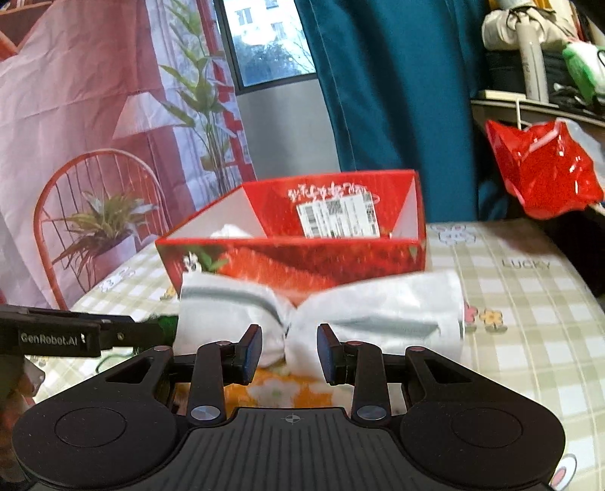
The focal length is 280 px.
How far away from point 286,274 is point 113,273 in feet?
1.802

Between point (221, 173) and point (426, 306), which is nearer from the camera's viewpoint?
point (426, 306)

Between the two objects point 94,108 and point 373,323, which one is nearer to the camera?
point 373,323

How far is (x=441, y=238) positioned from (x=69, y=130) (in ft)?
2.741

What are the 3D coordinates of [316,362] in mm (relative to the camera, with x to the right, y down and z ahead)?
(22, 78, 214)

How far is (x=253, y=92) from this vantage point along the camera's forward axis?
5.996 feet

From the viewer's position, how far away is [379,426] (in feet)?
0.172

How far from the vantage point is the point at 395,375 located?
8.6cm

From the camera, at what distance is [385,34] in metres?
0.347

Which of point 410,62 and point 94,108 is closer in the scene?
point 410,62

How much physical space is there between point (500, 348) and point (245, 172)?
1096mm

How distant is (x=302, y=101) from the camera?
5.920 ft

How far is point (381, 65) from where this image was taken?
39.5 cm

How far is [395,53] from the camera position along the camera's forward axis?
1.184 ft

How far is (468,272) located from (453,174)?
0.219m

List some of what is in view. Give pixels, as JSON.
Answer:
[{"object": "red chair", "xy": [38, 227]}, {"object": "window", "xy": [264, 37]}]

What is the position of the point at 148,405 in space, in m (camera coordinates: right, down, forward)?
(-0.033, 0.034, 0.055)

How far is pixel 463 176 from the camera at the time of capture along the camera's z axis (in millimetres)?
444
